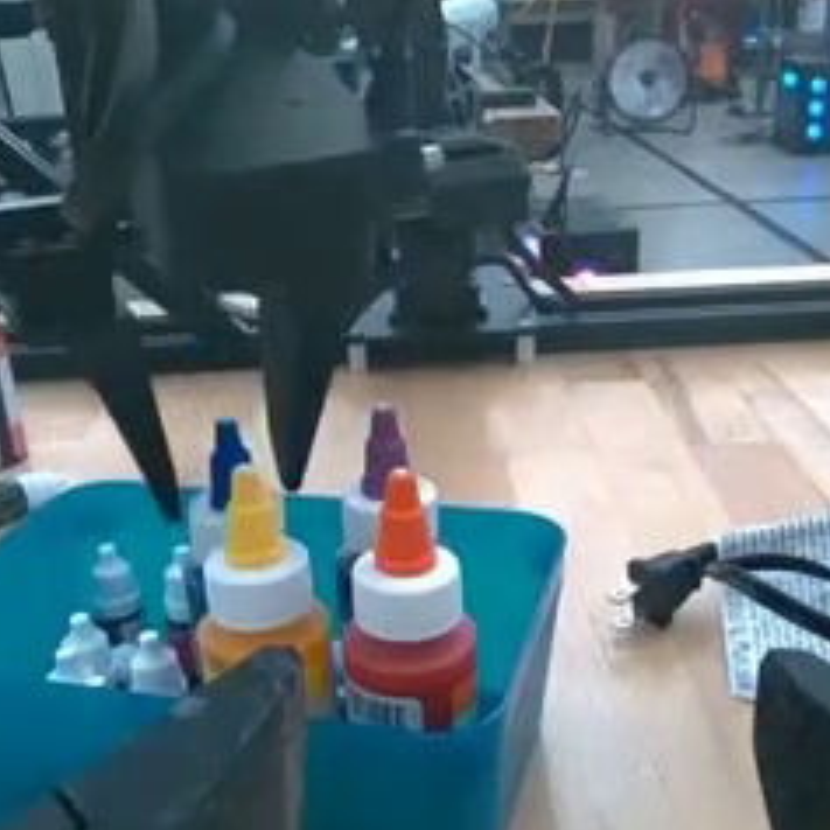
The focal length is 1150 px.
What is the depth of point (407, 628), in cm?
26.9
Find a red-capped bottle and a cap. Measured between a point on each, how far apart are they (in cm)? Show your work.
Red-capped bottle: pixel (407, 646), depth ≈ 27.1 cm
Cap: pixel (260, 565), depth ≈ 28.4 cm
Offset across the image ≈ 4.1 cm
Depth offset = 28.4 - 27.1 = 1.3 cm
Total distance = sqrt(offset across the image^2 + depth offset^2) = sqrt(4.1^2 + 1.3^2) = 4.3 cm
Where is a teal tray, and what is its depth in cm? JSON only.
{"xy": [407, 793], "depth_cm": 27.7}
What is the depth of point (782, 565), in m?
0.421
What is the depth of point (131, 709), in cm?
29.6
